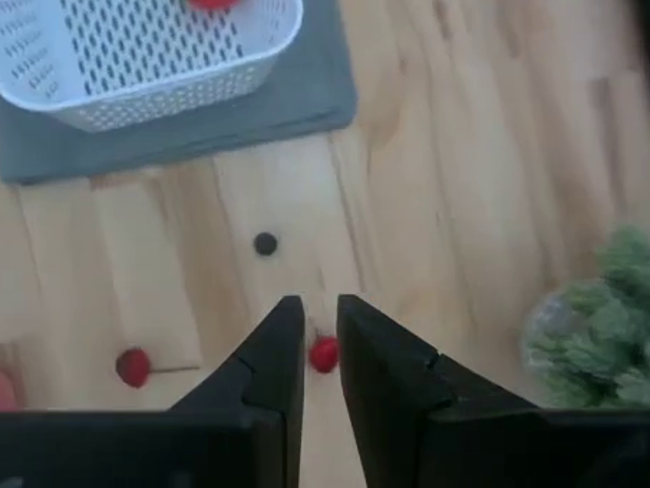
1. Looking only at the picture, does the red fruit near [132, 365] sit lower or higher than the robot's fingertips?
lower
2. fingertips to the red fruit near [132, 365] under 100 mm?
nope
